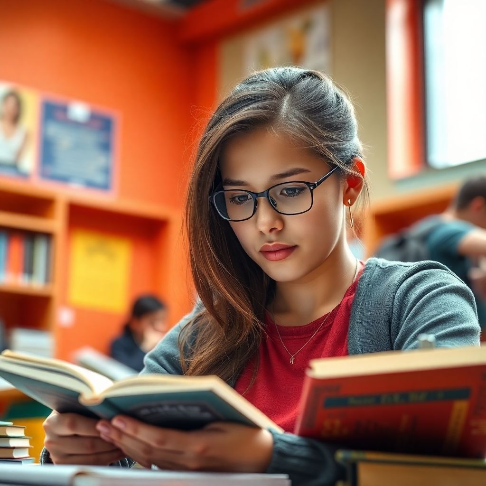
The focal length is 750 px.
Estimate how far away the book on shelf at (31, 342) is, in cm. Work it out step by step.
Edges: (9, 338), (53, 345)
True size ≈ 24.4 cm
Size in the image = √((53 - 9)² + (345 - 338)²) = 45 px
Distance = focal length · true size / size in the image = 750 · 24.4 / 45 = 406.7 cm
